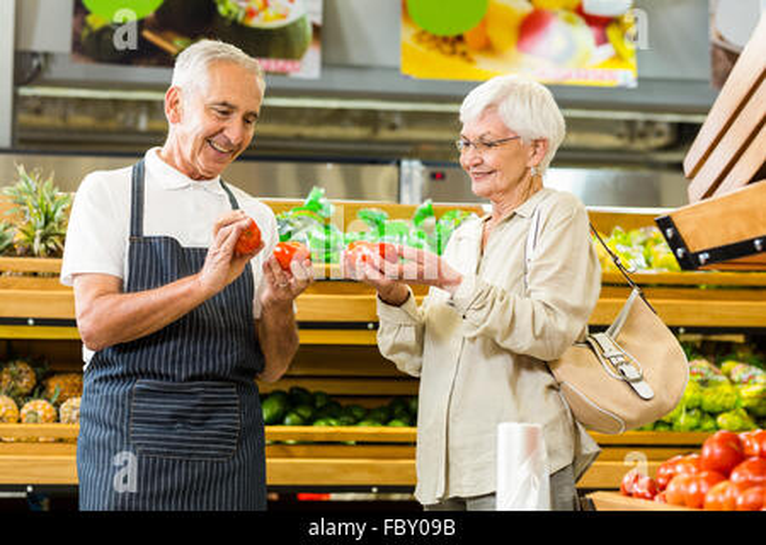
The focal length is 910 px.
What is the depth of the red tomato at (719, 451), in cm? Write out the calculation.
Endpoints: (725, 431), (725, 476)
Physical span: about 9.5 cm
Apparent span = 476 - 431 = 45 px
Depth = focal length * physical span / apparent span = 910 * 9.5 / 45 = 192.1 cm
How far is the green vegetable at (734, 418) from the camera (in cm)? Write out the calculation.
Endpoints: (716, 424), (753, 420)
Physical span: about 15.2 cm
Apparent span = sqrt((753 - 716)^2 + (424 - 420)^2) = 37 px
Depth = focal length * physical span / apparent span = 910 * 15.2 / 37 = 373.8 cm
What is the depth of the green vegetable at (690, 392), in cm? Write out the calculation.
Endpoints: (691, 380), (691, 408)
Physical span: about 11.7 cm
Apparent span = 408 - 380 = 28 px
Depth = focal length * physical span / apparent span = 910 * 11.7 / 28 = 380.2 cm
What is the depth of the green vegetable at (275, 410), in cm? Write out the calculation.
Endpoints: (275, 393), (275, 424)
Physical span: about 12.4 cm
Apparent span = 424 - 393 = 31 px
Depth = focal length * physical span / apparent span = 910 * 12.4 / 31 = 364.0 cm
